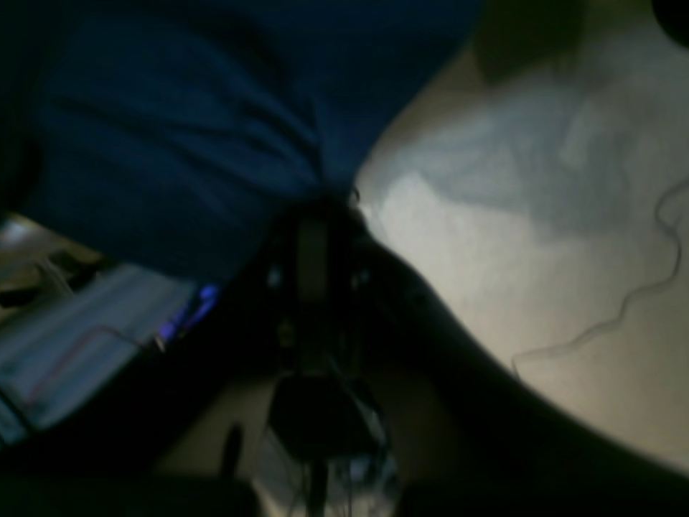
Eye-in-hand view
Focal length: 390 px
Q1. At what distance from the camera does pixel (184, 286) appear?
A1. approximately 382 mm

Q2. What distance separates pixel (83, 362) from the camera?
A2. approximately 270 mm

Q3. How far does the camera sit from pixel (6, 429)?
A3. approximately 219 mm

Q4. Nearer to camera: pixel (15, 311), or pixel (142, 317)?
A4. pixel (15, 311)

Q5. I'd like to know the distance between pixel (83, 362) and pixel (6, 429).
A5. approximately 59 mm

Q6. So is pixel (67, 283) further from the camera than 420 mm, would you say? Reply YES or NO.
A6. NO

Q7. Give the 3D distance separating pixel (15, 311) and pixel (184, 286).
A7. approximately 146 mm

